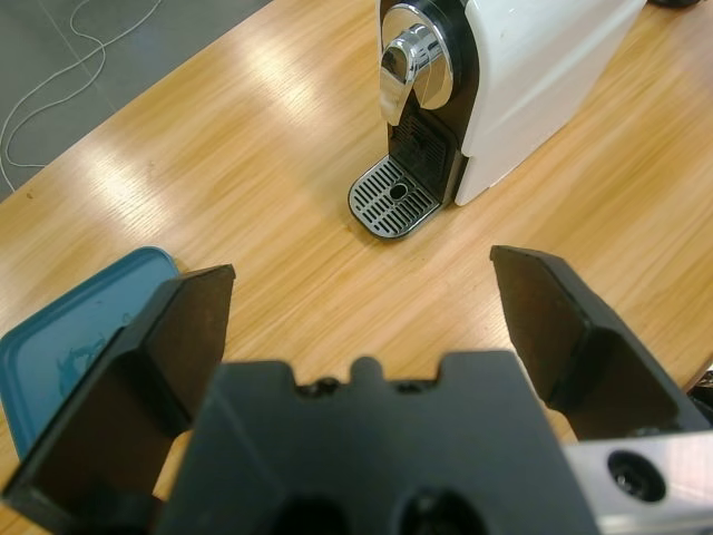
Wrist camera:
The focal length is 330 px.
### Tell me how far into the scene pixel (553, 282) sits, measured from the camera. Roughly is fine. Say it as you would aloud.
nine centimetres

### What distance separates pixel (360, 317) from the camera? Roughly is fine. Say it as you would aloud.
thirty-five centimetres

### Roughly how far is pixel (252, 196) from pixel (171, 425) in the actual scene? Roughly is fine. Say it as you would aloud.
thirty-six centimetres

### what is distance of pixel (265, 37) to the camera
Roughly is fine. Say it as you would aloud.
forty-five centimetres

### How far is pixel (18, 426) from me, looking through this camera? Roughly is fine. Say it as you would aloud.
thirty-five centimetres

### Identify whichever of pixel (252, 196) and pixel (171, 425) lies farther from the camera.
pixel (252, 196)

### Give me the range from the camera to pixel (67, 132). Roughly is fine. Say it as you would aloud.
one hundred forty-three centimetres

